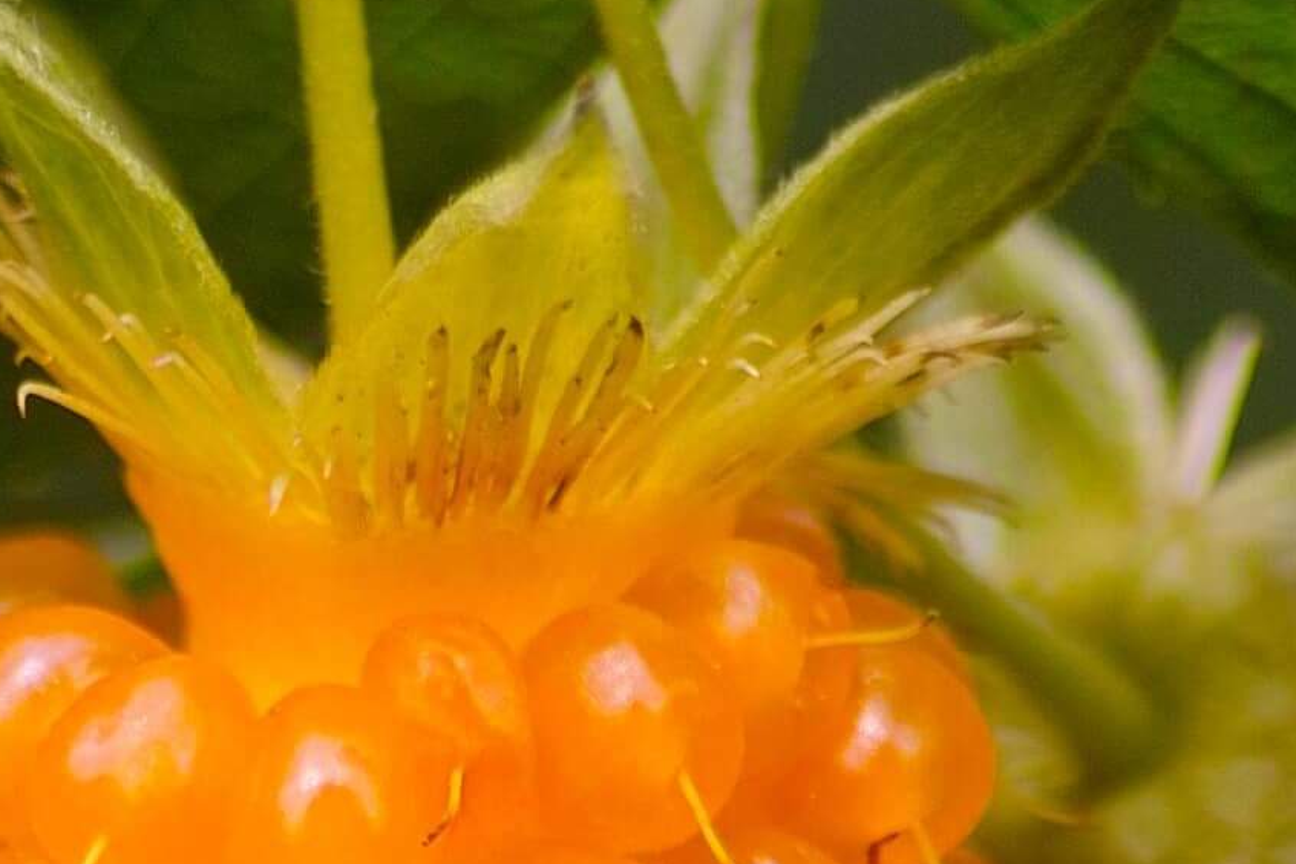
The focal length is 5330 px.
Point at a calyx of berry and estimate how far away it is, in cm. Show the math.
Pixel: (497, 331)
Opposite edges: (37, 374), (1088, 153)
Size in pixels = √((1088 - 37)² + (374 - 153)²) = 1074 px
Physical size ≈ 1.5 cm
Depth = focal length · physical size / size in pixels = 5330 · 1.5 / 1074 = 7.4 cm
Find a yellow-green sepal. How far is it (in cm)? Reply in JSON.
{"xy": [85, 169], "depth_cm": 7.3}
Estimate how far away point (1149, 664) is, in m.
0.087
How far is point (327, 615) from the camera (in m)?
0.076
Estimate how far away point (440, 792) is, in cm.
7.3
